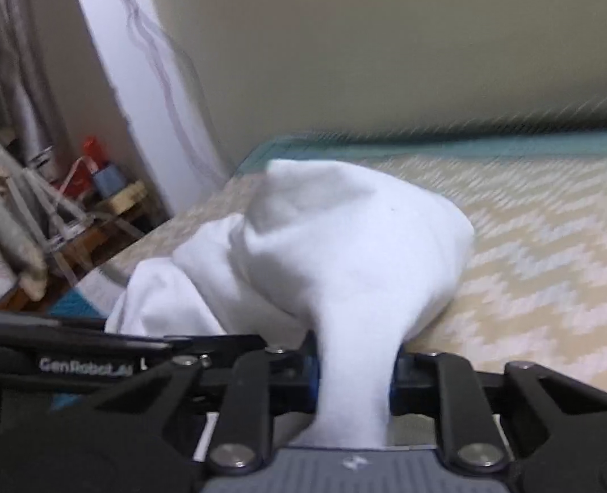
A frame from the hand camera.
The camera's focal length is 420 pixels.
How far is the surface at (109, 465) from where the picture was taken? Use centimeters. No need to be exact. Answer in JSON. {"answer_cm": 5}
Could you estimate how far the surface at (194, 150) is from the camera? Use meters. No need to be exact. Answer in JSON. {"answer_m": 0.76}
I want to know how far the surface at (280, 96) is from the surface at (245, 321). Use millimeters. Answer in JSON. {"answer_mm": 518}
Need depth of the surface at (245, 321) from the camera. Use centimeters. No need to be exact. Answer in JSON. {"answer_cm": 16}
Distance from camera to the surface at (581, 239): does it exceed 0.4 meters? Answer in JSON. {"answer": false}
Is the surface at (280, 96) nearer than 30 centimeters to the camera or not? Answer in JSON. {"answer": false}
